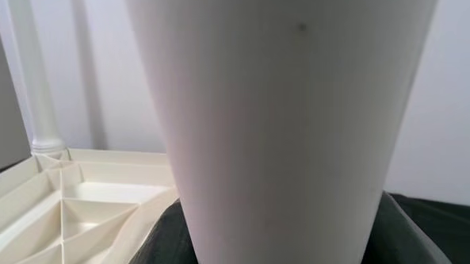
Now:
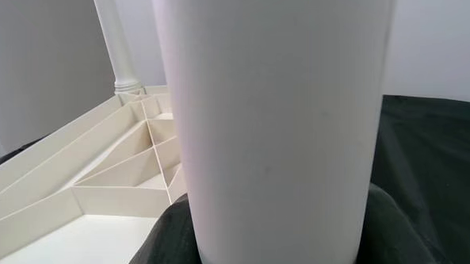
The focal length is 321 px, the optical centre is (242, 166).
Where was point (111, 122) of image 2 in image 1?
[18, 192]
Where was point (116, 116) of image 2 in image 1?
[27, 185]
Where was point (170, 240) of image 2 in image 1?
on the gripper
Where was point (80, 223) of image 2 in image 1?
out of view
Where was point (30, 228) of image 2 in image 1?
out of view
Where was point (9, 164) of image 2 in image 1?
out of view
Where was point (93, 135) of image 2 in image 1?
out of view
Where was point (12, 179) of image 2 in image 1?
out of view
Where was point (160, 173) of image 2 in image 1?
out of view
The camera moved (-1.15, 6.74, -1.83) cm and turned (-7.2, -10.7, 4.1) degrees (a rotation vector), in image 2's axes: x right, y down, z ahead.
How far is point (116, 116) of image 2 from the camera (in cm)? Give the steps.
In image 1: (27, 185)
Lens distortion: small
Without the rotation = (27, 185) rotated by (7.2, 10.7, -4.1) degrees = (106, 156)
Parallax in y = 156 − 116 = 40 px
Pixels from centre = 156 − 166 = -10 px
Depth = (focal length × move down − pixels from centre × move ahead) ÷ parallax = (321 × 6.74 − (-10) × (-1.83)) ÷ 40 = (2163.54 − 18.3) ÷ 40 = 2145.24 ÷ 40 = 53.6 cm
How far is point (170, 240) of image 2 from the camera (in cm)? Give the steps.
In image 1: it moves with the camera, so can't triangulate
Depth by eye ≈ 6.3 cm
